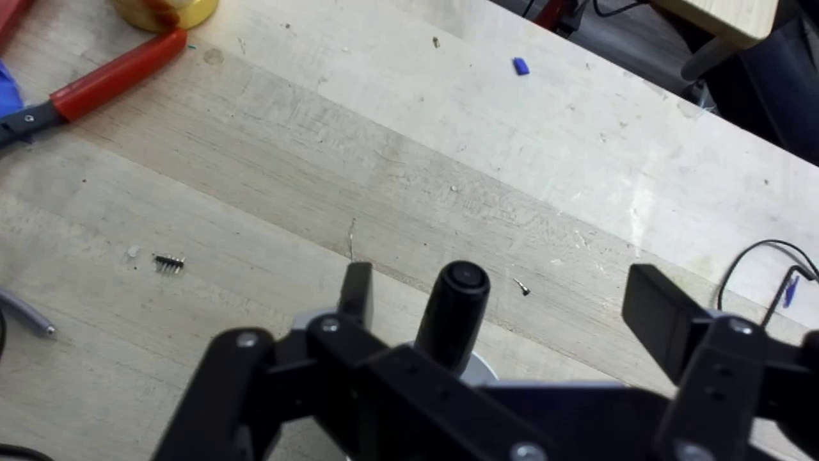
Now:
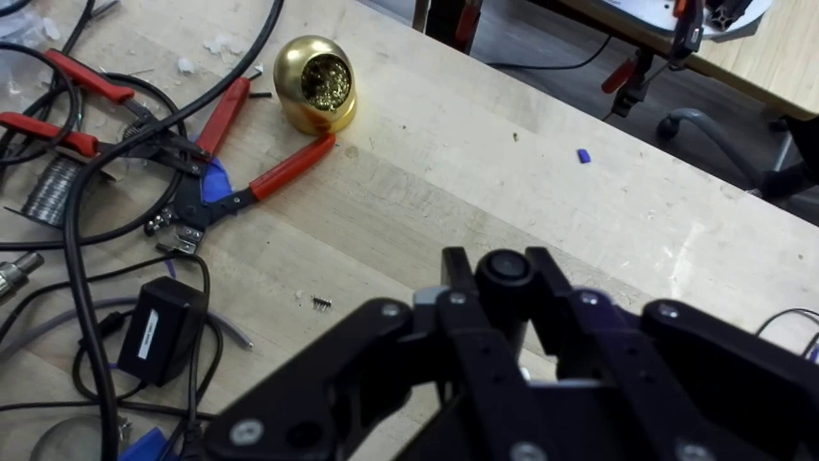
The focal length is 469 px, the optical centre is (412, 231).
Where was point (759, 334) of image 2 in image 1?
[731, 273]
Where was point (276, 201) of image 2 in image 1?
[97, 122]
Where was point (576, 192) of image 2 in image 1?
[514, 110]
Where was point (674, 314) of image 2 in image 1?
on the gripper
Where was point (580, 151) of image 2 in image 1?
[516, 61]
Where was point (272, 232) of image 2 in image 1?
[91, 166]
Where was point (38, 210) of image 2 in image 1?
out of view
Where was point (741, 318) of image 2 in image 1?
[710, 255]
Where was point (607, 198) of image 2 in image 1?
[551, 117]
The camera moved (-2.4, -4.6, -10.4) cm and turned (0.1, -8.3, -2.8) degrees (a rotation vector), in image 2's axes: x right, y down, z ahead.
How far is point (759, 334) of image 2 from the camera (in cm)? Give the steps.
In image 1: (731, 273)
Lens distortion: small
Corrected for the turn = (731, 273) rotated by (-0.1, 8.3, 2.8) degrees = (839, 298)
Shift in x = 839 − 759 = 80 px
Pixels from centre = 839 − 412 = 427 px
Depth = (focal length × move right − pixels from centre × move ahead) ÷ shift = (469 × (-2.4) − 427 × (-10.4)) ÷ 80 = (-1125.6 − (-4440.8)) ÷ 80 = 3315.2 ÷ 80 = 41.4 cm
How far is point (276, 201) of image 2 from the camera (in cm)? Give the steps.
In image 1: (97, 122)
Lens distortion: small
Corrected for the turn = (97, 122) rotated by (-0.1, 8.3, 2.8) degrees = (193, 119)
Shift in x = 193 − 276 = -83 px
Pixels from centre = 193 − 412 = -219 px
Depth = (focal length × move right − pixels from centre × move ahead) ÷ shift = (469 × (-2.4) − (-219) × (-10.4)) ÷ (-83) = (-1125.6 − 2277.6) ÷ (-83) = -3403.2 ÷ (-83) = 41.0 cm
